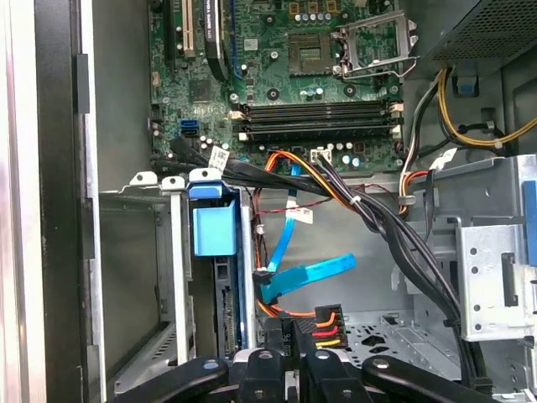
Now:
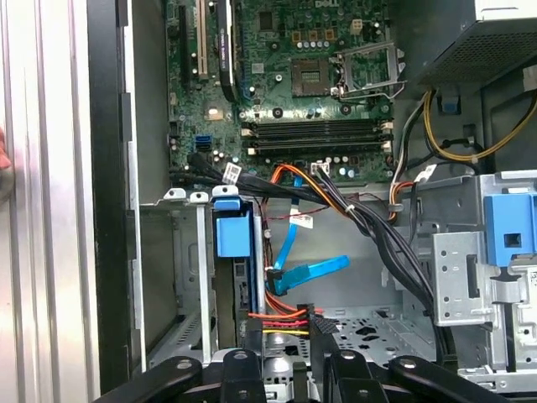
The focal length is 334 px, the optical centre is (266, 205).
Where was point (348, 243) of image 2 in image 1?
[354, 240]
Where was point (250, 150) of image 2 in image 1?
[241, 135]
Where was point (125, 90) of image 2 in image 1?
[81, 50]
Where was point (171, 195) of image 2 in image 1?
[139, 180]
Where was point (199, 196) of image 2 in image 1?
[173, 181]
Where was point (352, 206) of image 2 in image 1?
[358, 198]
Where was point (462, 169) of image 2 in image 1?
[482, 157]
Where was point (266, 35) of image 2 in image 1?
[260, 8]
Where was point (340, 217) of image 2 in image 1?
[344, 211]
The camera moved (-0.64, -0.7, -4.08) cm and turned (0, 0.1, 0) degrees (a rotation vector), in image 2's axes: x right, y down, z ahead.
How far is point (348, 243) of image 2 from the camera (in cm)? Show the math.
In image 1: (354, 240)
Lens distortion: small
Corrected for the turn = (354, 240) rotated by (0, -0.1, 0) degrees = (353, 240)
Parallax in x = 353 - 348 = 5 px, too small to triangulate
Depth by eye: about 38.0 cm
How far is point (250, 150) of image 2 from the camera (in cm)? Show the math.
In image 1: (241, 135)
Lens distortion: small
Corrected for the turn = (241, 135) rotated by (0, -0.1, 0) degrees = (240, 135)
Parallax in y = 135 - 150 = -15 px
Pixels from centre = 135 - 205 = -70 px
Depth = (focal length * move down - pixels from centre * move ahead) / parallax = (334 * (-0.7) - (-70) * (-4.08)) / (-15) = (-233.8 - 285.6) / (-15) = -519.4 / (-15) = 34.6 cm
